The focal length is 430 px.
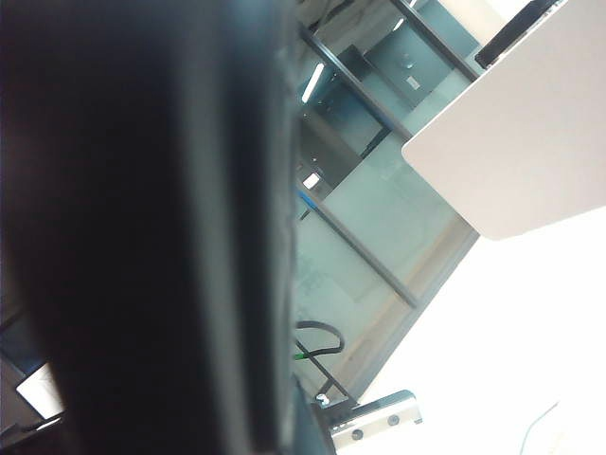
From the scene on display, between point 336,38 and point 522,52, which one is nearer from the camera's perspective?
point 522,52

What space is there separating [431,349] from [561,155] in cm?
45.7

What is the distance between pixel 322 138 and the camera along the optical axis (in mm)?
3565

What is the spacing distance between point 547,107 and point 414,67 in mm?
3168

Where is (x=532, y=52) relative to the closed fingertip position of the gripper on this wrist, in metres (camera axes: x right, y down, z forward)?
(0.351, -0.302, 0.565)

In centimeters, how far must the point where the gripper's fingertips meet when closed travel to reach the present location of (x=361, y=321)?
347.7

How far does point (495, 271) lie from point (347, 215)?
2.596m

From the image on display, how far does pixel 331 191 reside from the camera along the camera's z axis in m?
3.557

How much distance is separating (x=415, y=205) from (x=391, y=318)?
0.961 m

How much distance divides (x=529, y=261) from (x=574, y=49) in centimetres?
42.8

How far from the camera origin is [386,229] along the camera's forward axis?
3.575 meters

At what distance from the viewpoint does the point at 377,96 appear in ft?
11.809

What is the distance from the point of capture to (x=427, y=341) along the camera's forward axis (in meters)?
0.959

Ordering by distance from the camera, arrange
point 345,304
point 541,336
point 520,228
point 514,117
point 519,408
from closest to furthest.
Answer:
point 519,408
point 541,336
point 514,117
point 520,228
point 345,304

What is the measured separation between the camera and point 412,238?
3585 mm

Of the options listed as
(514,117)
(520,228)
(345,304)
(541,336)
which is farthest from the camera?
(345,304)

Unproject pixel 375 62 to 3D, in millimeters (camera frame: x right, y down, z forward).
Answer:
(562, -1374, 3620)

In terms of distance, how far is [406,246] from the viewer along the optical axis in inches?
140.77

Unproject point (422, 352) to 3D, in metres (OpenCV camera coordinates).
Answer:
(0.250, 0.275, 0.942)

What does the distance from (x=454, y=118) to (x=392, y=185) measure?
2.788 metres

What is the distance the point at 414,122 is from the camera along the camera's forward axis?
3586mm

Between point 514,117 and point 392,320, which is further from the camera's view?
point 392,320

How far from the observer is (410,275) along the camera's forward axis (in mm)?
3555

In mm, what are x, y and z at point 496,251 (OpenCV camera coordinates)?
(460, 62, 1056)

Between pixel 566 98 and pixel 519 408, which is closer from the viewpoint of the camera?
pixel 519 408

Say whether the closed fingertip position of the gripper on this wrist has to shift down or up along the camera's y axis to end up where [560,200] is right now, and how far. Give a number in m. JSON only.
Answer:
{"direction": "up", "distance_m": 0.087}
